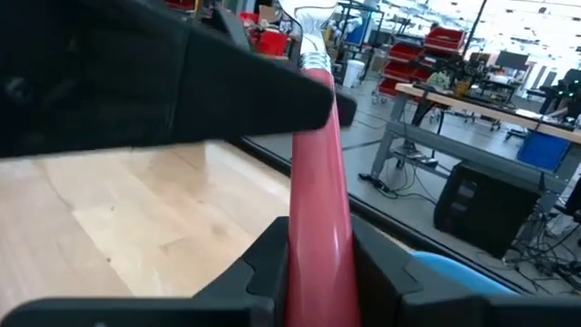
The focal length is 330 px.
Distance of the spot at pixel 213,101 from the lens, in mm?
81 mm
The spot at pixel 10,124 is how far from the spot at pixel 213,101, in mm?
46 mm
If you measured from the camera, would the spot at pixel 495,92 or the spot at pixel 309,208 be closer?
the spot at pixel 309,208
